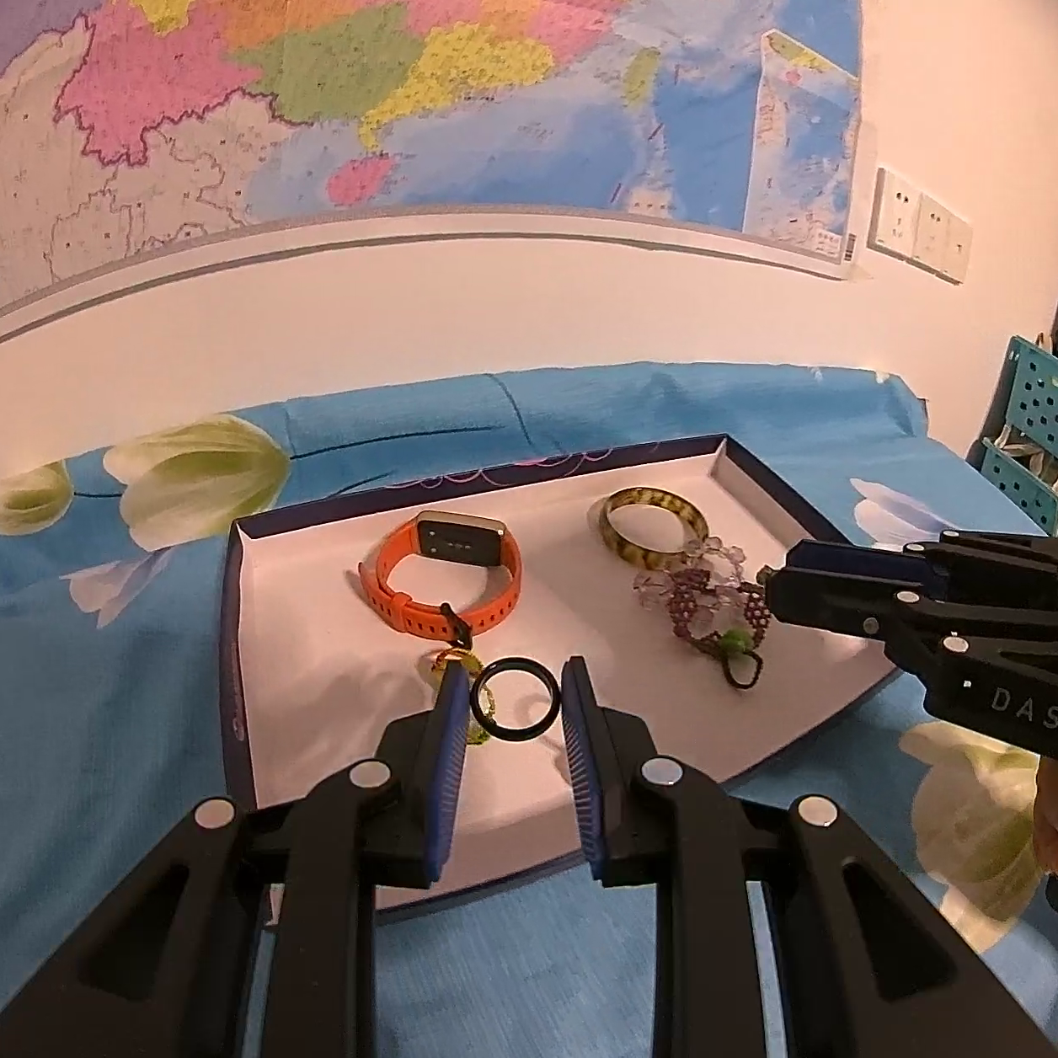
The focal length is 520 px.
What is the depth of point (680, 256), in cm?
32.0
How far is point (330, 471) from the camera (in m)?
0.308
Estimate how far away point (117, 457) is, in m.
0.255
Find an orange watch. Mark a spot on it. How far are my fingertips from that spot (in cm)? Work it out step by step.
Where the fingertips would meet: at (510, 678), depth ≈ 13.1 cm
Orange watch: at (476, 542), depth ≈ 24.3 cm
Forward = object depth - fingertip depth = 24.3 - 13.1 = 11.2 cm
Right of the fingertips ≈ -1.6 cm
Down from the fingertips ≈ -3.5 cm
Straight-line distance = sqrt(forward^2 + right^2 + down^2) = sqrt(11.2^2 + (-1.6)^2 + (-3.5)^2) = 11.8 cm
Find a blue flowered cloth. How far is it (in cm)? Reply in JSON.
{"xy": [97, 731], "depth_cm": 15.9}
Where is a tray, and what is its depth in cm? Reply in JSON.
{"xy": [317, 675], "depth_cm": 19.9}
